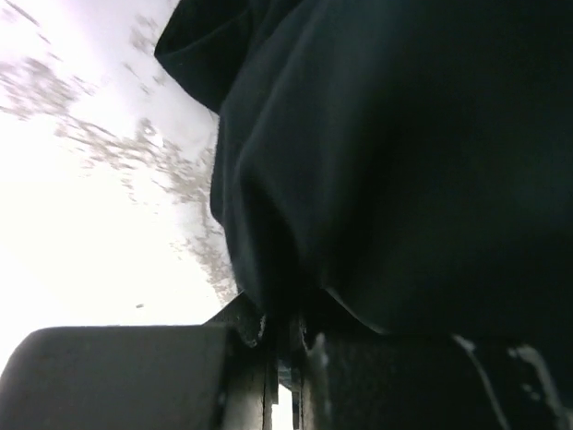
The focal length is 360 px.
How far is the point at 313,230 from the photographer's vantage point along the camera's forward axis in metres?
0.12

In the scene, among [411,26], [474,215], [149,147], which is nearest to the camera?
[411,26]

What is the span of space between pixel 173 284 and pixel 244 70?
113 mm

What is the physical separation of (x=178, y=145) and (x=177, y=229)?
0.04 meters

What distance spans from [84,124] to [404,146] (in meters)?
0.12

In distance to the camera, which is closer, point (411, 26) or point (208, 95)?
point (411, 26)

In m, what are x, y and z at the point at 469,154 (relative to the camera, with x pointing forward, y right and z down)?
(0.124, 0.063, -0.021)

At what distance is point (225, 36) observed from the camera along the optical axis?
0.447 feet

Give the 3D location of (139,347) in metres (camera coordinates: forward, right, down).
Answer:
(0.033, -0.013, 0.012)

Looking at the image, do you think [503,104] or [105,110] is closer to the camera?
[503,104]

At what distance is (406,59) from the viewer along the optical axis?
111mm

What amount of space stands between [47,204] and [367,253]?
13.7cm

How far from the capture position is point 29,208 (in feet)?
0.51

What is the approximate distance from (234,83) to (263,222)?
0.06m

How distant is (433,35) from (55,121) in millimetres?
142

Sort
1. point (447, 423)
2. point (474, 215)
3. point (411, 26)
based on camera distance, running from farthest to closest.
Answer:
point (474, 215) → point (411, 26) → point (447, 423)

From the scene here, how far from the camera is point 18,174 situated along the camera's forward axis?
149 mm

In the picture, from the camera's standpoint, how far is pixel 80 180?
6.10 inches

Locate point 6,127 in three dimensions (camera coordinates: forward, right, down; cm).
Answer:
(14.0, -10.9, -3.4)

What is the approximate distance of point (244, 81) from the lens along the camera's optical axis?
13.2cm

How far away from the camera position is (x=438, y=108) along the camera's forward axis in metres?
0.12

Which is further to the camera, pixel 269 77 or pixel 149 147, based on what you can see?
pixel 149 147

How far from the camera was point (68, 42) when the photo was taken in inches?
5.23
